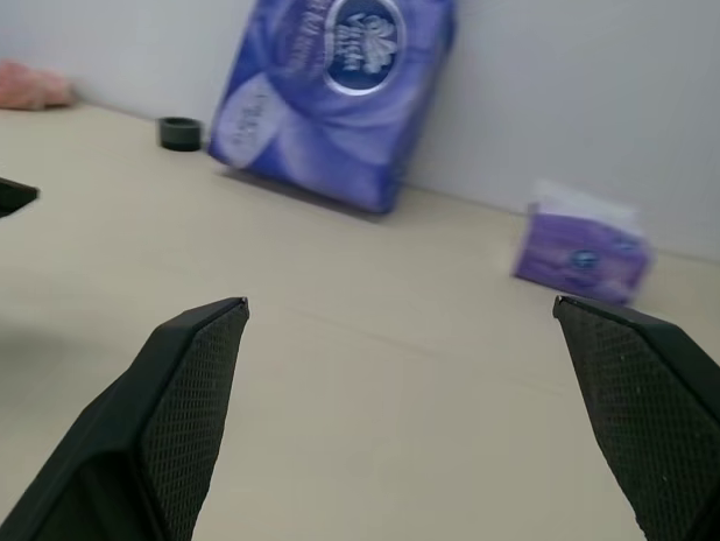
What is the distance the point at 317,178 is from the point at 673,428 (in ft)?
1.615

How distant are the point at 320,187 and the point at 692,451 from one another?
0.494 meters

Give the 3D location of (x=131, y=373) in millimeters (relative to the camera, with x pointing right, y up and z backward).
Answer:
(-34, -15, -67)

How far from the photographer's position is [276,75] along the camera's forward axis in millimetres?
551

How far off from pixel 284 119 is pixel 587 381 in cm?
51.3

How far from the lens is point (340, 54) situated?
1.758ft

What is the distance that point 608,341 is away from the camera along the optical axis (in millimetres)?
84

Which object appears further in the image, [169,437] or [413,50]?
[413,50]

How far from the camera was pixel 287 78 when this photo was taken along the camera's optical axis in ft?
1.797

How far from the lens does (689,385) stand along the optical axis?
65 mm

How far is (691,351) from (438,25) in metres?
0.539

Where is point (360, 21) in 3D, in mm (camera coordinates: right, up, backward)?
(1, 290, -534)

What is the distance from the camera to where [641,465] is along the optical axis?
0.074m

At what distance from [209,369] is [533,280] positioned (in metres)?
0.454

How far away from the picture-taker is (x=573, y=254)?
0.466 metres

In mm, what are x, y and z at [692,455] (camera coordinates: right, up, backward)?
(45, -25, -63)

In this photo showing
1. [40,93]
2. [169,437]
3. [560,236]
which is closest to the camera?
[169,437]

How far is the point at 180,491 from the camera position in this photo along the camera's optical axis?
0.222 ft

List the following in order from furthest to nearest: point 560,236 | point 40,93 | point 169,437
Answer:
point 40,93 > point 560,236 > point 169,437

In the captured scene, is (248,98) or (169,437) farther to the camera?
(248,98)

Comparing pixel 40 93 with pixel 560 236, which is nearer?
pixel 560 236

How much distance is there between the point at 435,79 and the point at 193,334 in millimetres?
561

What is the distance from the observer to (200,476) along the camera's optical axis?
76mm
